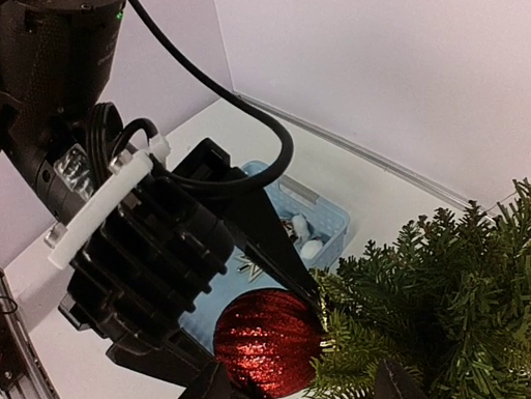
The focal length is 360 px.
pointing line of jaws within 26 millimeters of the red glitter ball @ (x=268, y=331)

No.

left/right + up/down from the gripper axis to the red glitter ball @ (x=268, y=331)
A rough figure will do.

15 millimeters left; 36 millimeters down.

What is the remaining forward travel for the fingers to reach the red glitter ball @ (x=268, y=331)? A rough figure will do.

51 millimeters.

